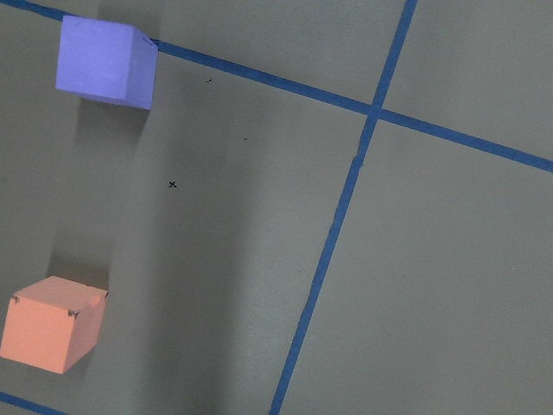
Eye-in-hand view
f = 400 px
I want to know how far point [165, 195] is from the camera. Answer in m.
0.397 m.
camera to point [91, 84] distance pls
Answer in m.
0.330 m.
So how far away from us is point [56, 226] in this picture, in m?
0.404 m.
